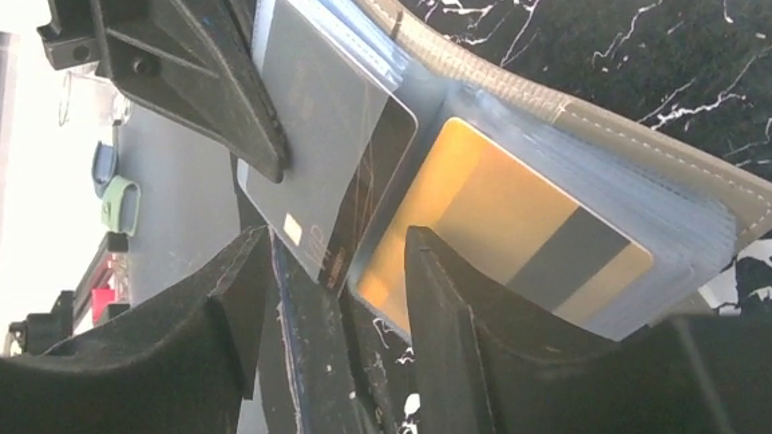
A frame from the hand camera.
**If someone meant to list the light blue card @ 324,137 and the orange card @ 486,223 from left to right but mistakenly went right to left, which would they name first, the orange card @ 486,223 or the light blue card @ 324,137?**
The orange card

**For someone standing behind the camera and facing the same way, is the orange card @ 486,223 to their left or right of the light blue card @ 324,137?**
Right

